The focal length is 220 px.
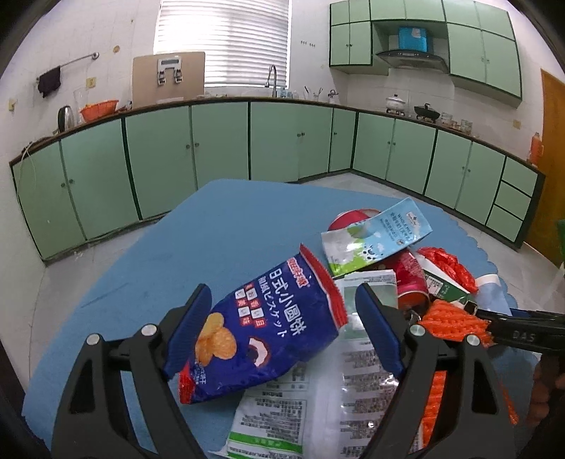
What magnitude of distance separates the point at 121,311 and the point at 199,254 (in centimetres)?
12.3

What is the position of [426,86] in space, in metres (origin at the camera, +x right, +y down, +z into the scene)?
(1.628, -1.664, 1.664)

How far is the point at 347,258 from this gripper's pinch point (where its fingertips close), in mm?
92

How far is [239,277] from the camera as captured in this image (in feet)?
0.746

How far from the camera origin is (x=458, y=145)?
1330 millimetres

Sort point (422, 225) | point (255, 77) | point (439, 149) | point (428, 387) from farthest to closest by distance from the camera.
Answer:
point (255, 77) > point (439, 149) > point (422, 225) > point (428, 387)

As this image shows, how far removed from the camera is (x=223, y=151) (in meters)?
1.385

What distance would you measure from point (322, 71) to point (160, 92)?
1977mm

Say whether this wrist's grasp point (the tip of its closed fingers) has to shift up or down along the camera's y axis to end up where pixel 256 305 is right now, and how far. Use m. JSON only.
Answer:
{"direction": "down", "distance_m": 0.020}

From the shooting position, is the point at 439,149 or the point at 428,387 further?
the point at 439,149

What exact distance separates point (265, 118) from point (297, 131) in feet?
1.108

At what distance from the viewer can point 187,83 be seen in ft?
3.765

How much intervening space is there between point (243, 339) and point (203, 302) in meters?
0.050

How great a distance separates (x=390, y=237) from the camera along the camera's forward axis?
0.666 feet

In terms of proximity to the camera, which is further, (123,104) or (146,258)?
(123,104)

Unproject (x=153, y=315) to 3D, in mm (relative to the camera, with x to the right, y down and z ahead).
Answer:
(-128, 81, 171)

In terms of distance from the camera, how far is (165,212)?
1302 mm

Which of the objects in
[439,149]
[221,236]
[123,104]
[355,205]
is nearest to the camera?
[221,236]

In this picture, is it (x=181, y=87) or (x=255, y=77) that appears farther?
(x=255, y=77)

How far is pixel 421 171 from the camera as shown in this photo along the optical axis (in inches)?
68.45

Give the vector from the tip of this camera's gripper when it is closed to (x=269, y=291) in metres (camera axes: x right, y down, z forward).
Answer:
(-0.011, 0.010, 0.027)

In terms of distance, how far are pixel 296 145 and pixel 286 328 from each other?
1799mm

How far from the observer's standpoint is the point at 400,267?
188 millimetres

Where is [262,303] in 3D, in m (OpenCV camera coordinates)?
(-0.016, 0.053, 0.152)

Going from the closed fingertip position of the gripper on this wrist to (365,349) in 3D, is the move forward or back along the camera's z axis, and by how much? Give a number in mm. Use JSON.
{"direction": "back", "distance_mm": 22}

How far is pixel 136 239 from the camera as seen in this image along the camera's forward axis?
111.9cm

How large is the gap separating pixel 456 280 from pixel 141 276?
351 millimetres
